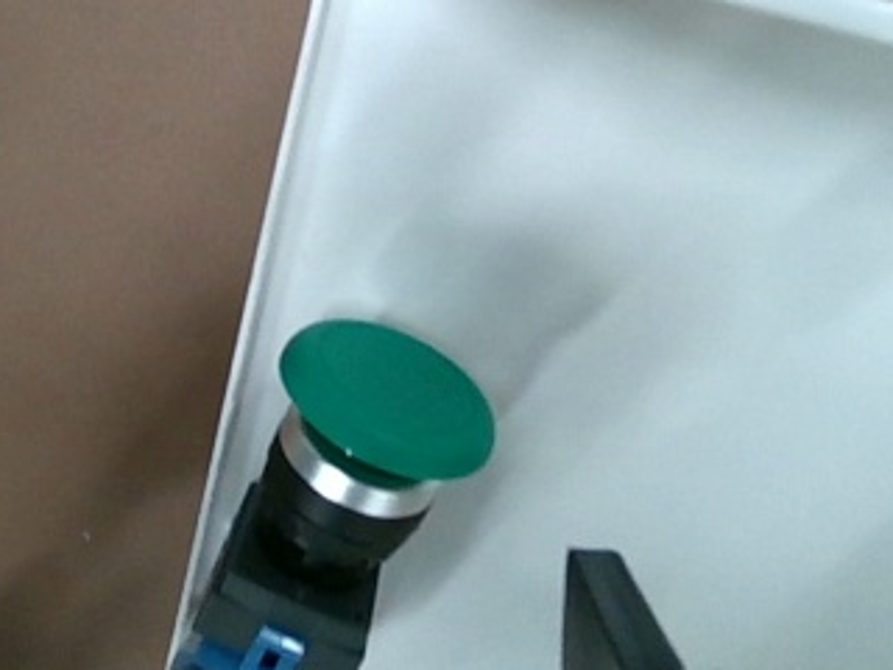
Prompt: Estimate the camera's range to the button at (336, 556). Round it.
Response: 19 cm.

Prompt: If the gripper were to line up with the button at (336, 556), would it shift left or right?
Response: Right.

